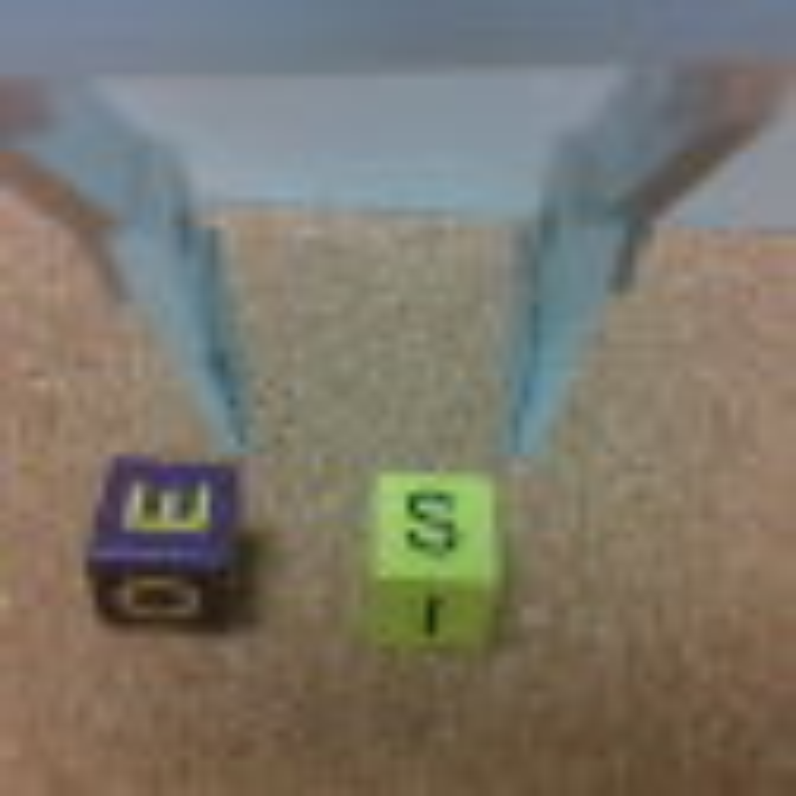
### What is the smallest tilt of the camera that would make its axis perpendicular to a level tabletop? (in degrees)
42°

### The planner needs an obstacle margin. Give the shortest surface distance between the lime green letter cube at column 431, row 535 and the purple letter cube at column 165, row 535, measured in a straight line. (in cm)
3.6 cm

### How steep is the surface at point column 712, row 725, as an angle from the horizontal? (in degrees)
0°

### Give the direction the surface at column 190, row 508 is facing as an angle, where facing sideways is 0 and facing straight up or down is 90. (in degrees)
89°

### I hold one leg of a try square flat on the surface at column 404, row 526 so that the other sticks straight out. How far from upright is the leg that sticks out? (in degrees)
1°

